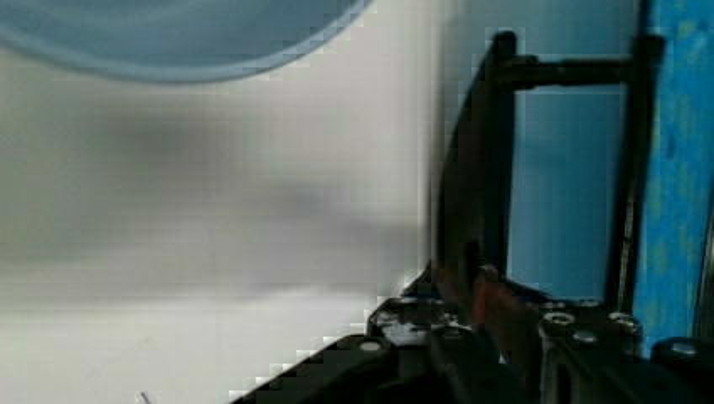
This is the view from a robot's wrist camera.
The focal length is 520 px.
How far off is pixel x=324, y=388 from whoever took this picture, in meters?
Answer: I'd say 0.102 m.
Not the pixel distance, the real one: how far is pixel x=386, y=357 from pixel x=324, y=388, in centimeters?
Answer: roughly 1.5 cm
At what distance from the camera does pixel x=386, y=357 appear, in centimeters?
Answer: 10.9 cm, roughly.
